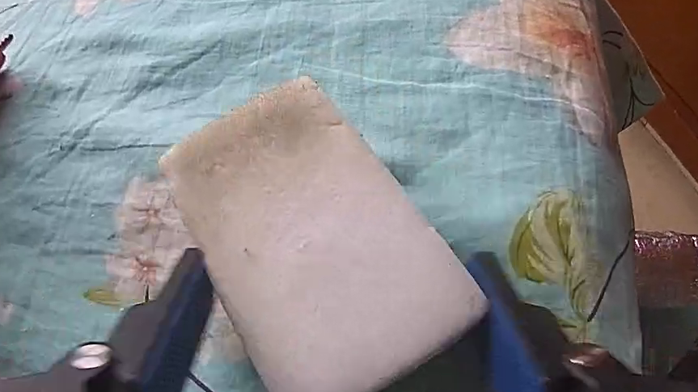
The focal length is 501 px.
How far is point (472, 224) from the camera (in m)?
0.132
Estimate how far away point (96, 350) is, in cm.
7.4
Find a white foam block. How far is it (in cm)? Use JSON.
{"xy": [317, 246], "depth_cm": 10.6}
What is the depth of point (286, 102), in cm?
12.7
